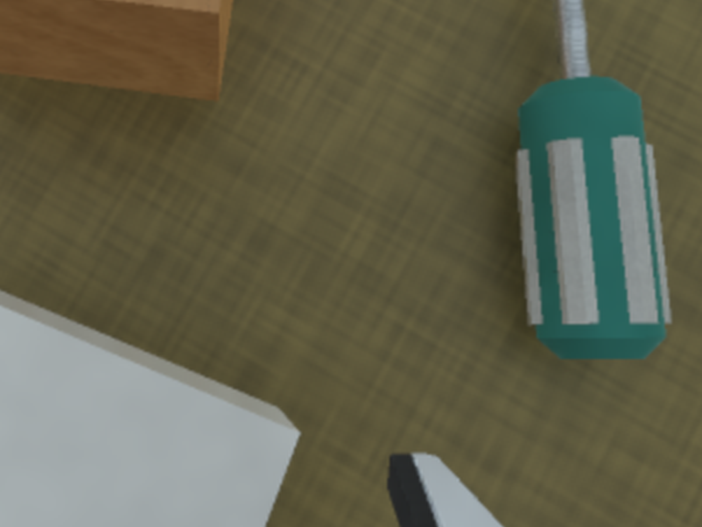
Distance of the screwdriver at 586,166 from the lens?
A) 142 mm B) 76 mm
-> A
The screwdriver at 586,166 is how far from pixel 542,311?
A) 22 mm B) 12 mm C) 7 mm
-> A
Length of the straight line joining pixel 439,385 and pixel 166,129?
A) 114 mm B) 60 mm C) 32 mm D) 217 mm
-> B
Estimate the camera's range to pixel 166,129.
A) 89 mm B) 259 mm C) 151 mm D) 442 mm
-> C
camera to pixel 474,150 distance pls
A) 323 mm B) 158 mm C) 78 mm D) 660 mm
-> B
Tell me the distance from the viewpoint to pixel 439,385.
A) 78 mm B) 155 mm
-> B
Say the depth of pixel 143,292.
A) 33 mm B) 314 mm C) 149 mm D) 71 mm
-> C
